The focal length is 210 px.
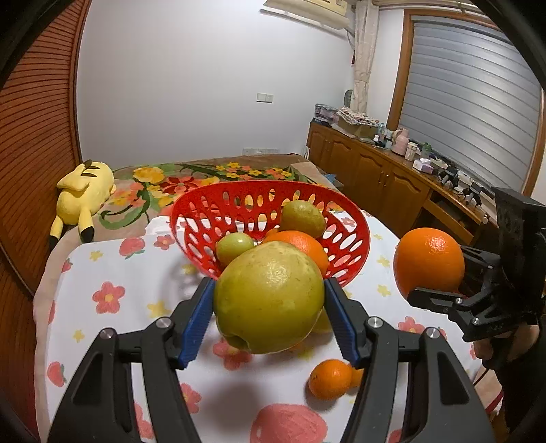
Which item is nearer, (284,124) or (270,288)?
(270,288)

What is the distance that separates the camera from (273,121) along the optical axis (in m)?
1.975

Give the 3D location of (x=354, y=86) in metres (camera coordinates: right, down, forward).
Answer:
(0.850, -1.432, 1.665)

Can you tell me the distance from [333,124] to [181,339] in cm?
213.5

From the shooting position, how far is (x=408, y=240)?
0.552ft

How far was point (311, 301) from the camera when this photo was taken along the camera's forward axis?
0.095m

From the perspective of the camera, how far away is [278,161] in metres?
1.425

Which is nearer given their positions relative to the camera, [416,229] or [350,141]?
[416,229]

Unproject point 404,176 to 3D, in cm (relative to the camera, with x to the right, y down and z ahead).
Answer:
(92.8, -35.0, 121.6)

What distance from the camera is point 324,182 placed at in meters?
1.324

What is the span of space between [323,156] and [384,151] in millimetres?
719

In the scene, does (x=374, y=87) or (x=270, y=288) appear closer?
(x=270, y=288)

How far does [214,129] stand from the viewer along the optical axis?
1799 mm

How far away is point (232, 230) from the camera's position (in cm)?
32.3

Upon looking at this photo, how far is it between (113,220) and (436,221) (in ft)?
6.234

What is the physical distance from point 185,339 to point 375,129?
2.008 meters

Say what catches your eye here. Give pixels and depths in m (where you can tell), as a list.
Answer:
- red basket (355,252): 0.245 m
- large yellow-green pear (269,298): 0.087 m
- yellow plush toy (85,190)
- white flowered cloth (113,292): 0.214 m

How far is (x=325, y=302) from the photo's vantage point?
10.8 centimetres
